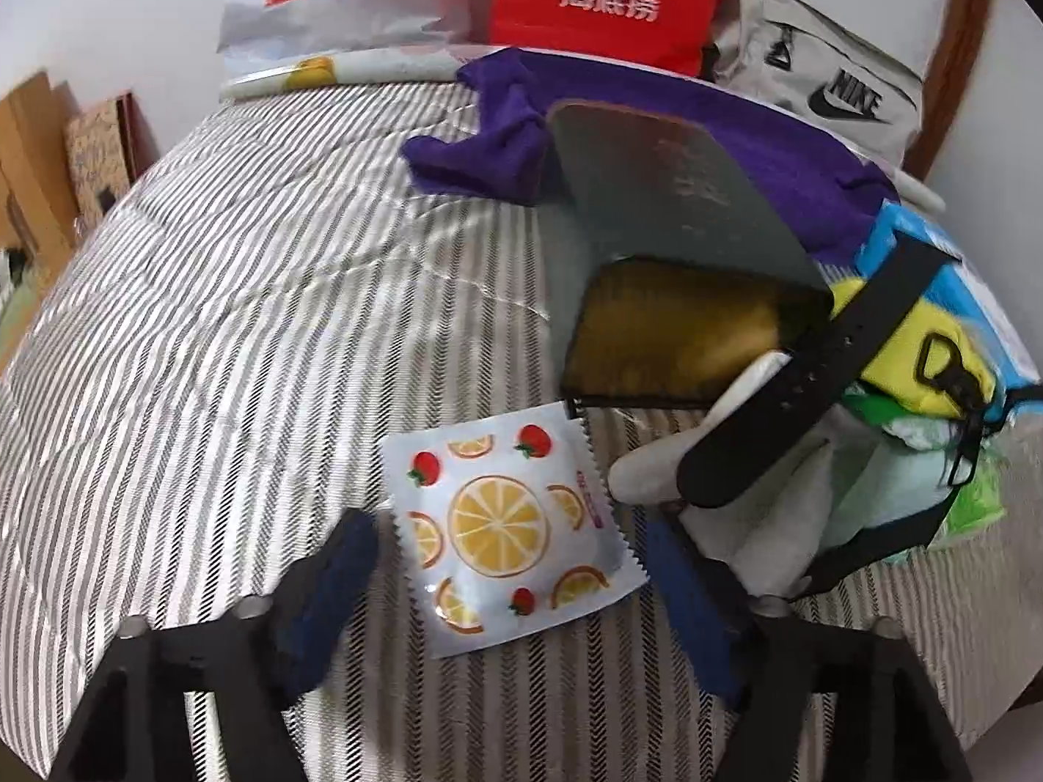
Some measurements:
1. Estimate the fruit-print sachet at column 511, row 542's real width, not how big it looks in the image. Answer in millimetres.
Just about 61 mm.
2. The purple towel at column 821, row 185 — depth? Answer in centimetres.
Maybe 30.1 cm.
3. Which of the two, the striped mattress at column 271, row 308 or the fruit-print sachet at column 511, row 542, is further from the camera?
Probably the striped mattress.
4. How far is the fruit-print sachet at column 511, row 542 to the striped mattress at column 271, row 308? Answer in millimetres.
Close to 134 mm.
